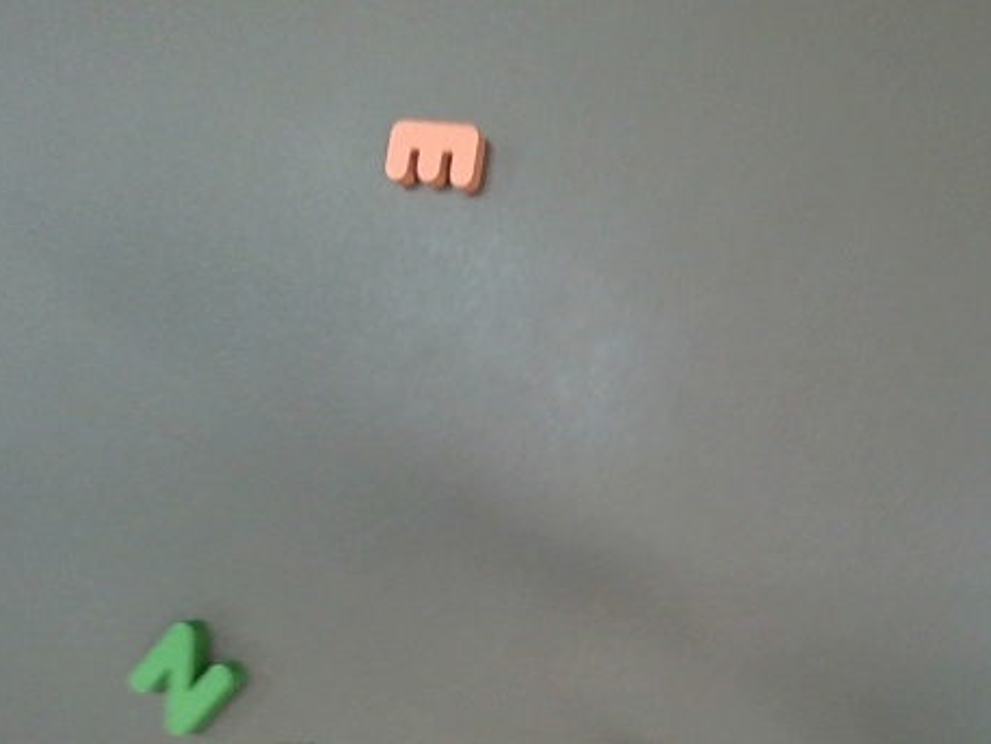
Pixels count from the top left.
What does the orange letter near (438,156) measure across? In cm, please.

~2.2cm

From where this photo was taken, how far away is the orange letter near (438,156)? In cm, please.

~27.8cm

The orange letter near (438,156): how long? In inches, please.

~1.3in

